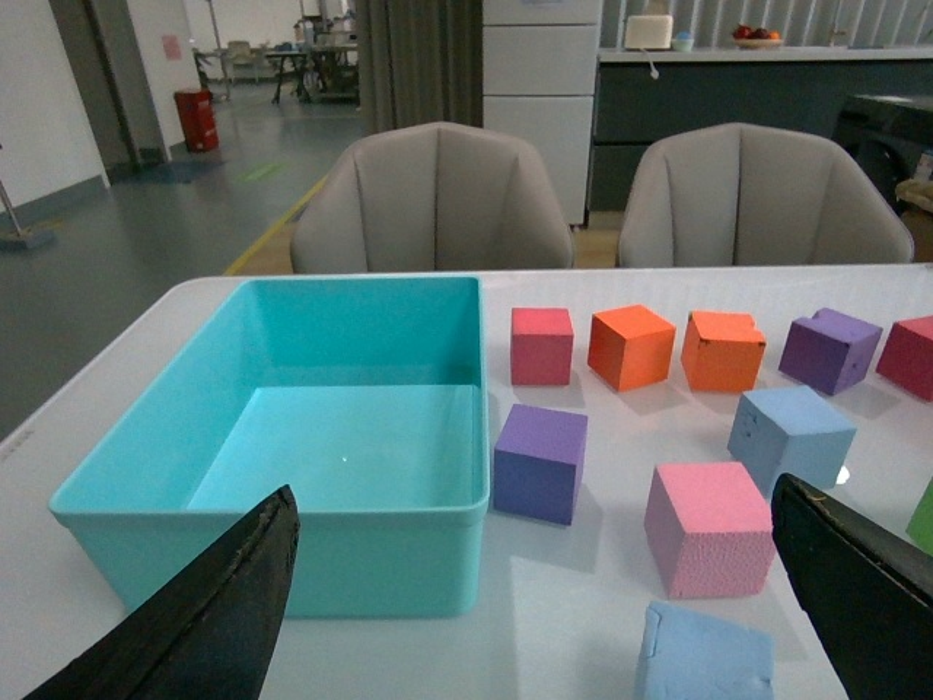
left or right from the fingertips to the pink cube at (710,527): right
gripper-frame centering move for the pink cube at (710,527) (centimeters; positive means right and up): 13, -19
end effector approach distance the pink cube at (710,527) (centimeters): 17
